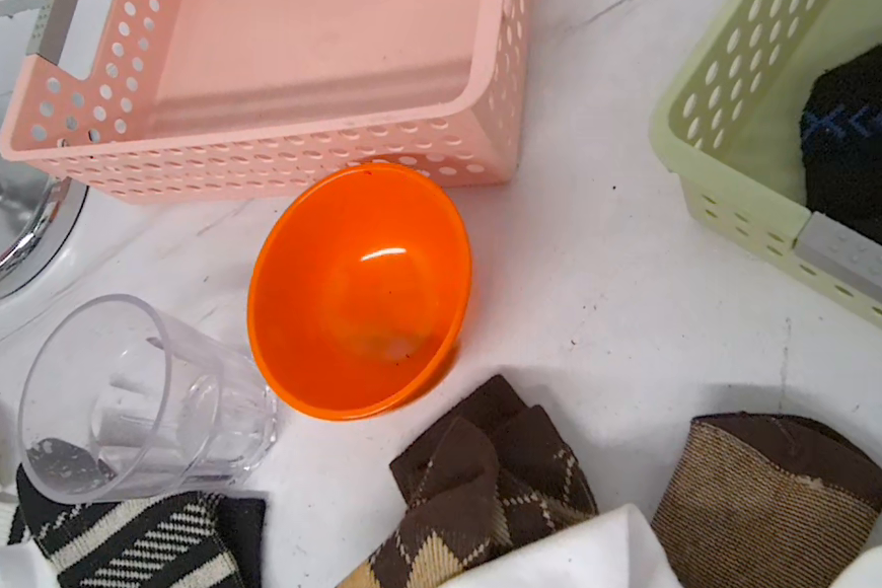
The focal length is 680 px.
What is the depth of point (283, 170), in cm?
36.5
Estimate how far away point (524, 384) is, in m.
0.322
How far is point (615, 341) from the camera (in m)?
0.314
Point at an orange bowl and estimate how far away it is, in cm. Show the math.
Pixel: (359, 296)
Opposite edges: (257, 262), (462, 321)
Span in the image = √((462 − 257)² + (321 − 262)²) = 213 px
Actual span ≈ 10.2 cm
Distance from the camera = focal length × actual span / span in the image = 680 × 10.2 / 213 = 32.6 cm
